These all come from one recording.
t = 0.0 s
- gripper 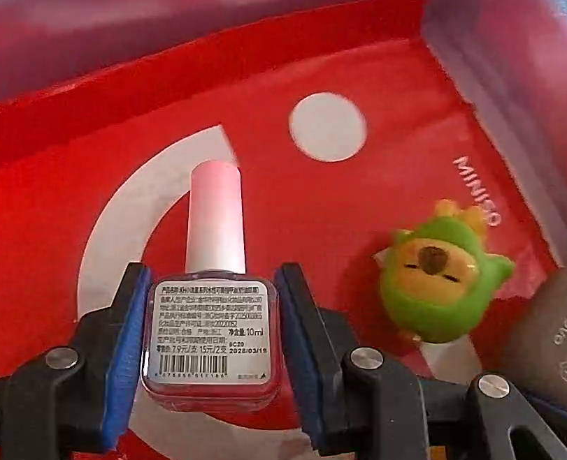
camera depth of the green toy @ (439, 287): 128 millimetres
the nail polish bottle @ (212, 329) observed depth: 100 millimetres
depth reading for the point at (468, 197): 177 millimetres
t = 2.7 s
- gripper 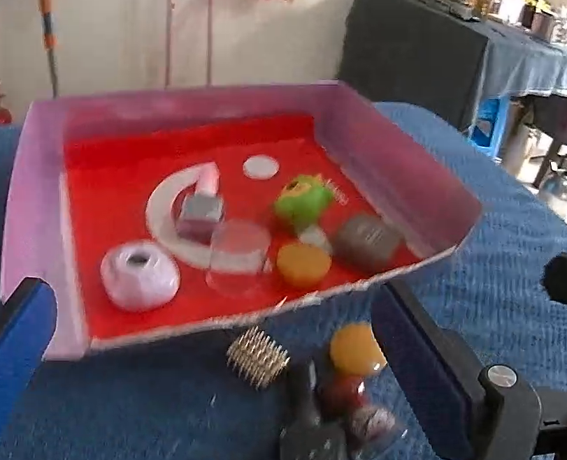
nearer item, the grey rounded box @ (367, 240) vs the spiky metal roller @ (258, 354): the spiky metal roller
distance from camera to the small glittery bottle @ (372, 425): 201 millimetres
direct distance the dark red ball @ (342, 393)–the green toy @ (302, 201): 155 millimetres
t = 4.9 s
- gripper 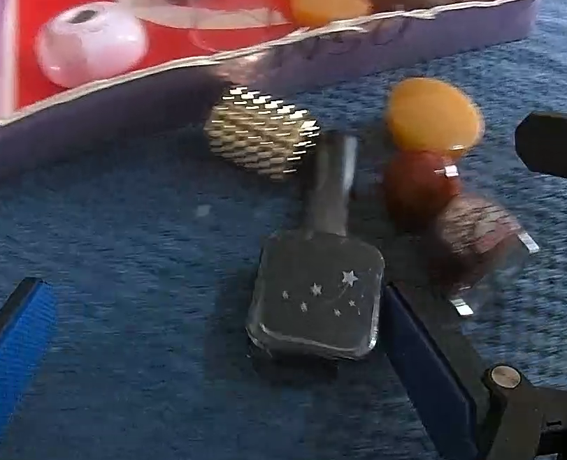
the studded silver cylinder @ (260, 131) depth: 132 millimetres
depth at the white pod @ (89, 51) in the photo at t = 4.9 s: 140 millimetres
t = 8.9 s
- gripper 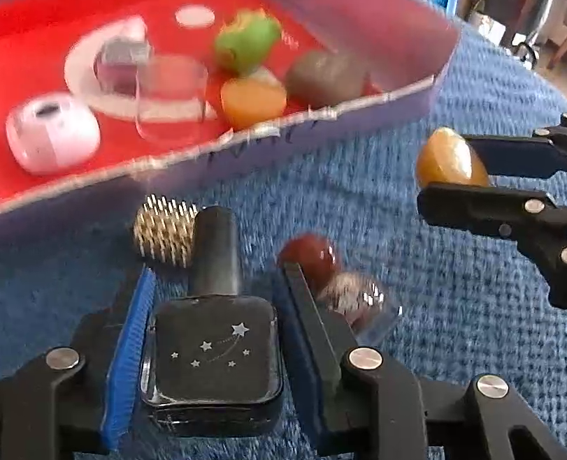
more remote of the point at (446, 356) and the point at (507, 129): the point at (507, 129)
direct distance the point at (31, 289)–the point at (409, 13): 281 millimetres
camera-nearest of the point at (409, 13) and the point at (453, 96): the point at (409, 13)
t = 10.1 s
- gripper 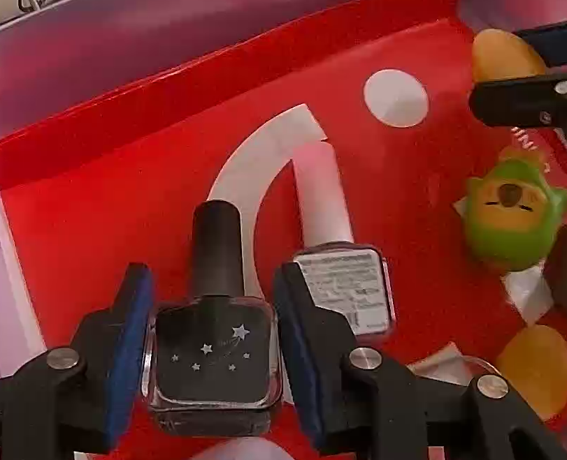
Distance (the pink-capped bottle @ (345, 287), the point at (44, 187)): 120 millimetres
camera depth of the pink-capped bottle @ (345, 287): 137 millimetres
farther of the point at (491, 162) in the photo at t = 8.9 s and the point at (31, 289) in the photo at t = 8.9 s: the point at (491, 162) in the photo at t = 8.9 s
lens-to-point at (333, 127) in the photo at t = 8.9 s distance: 218 millimetres
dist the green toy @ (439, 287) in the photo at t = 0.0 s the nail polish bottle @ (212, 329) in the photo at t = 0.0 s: 71 millimetres
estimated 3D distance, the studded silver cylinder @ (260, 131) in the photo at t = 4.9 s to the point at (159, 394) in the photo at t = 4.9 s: 84 millimetres
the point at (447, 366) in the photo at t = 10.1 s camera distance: 150 millimetres
